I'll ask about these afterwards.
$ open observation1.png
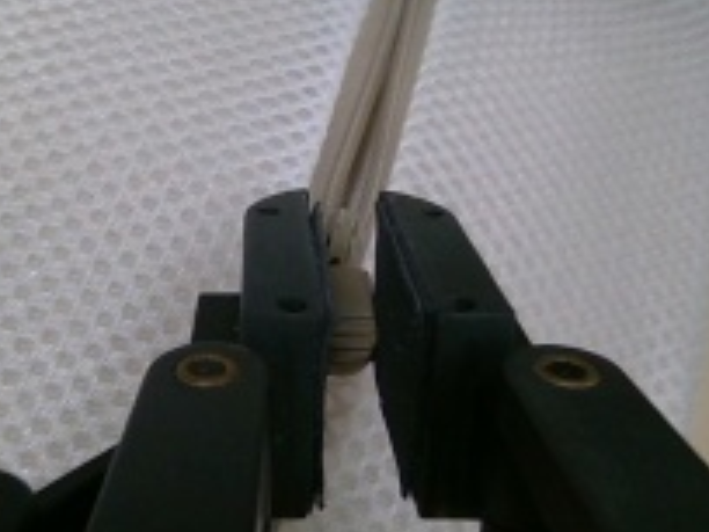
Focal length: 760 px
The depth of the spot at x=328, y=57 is fifteen centimetres.
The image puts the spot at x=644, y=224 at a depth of sixteen centimetres.
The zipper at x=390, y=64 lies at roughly fifteen centimetres from the camera.
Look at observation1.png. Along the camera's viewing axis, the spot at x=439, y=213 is ten centimetres out.
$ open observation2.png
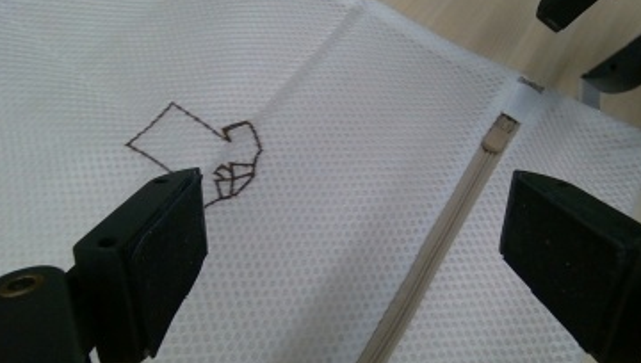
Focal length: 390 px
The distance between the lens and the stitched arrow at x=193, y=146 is twenty centimetres.
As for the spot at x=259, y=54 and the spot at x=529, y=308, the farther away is the spot at x=259, y=54.
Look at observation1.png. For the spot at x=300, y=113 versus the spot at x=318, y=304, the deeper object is the spot at x=300, y=113.
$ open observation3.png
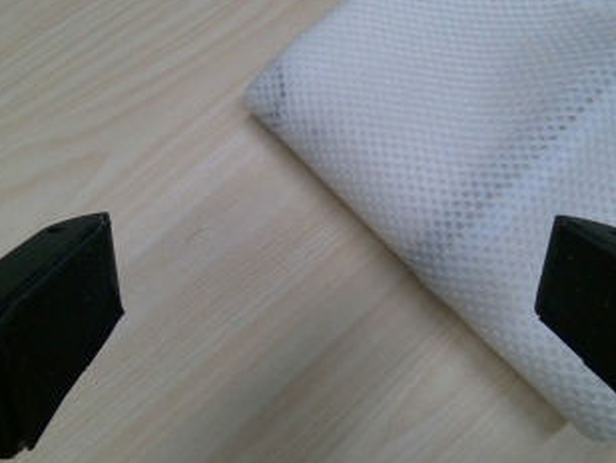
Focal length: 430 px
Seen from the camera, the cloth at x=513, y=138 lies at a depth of eighteen centimetres.
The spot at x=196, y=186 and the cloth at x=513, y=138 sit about fourteen centimetres from each other.
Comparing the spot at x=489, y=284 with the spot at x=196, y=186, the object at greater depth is the spot at x=196, y=186.
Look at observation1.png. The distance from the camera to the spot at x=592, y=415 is seven centimetres.
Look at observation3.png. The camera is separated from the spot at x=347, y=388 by seventeen centimetres.
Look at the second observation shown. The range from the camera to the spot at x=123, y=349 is seven centimetres.
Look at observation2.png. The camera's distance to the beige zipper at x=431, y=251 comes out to eighteen centimetres.
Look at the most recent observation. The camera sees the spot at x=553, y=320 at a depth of nine centimetres.
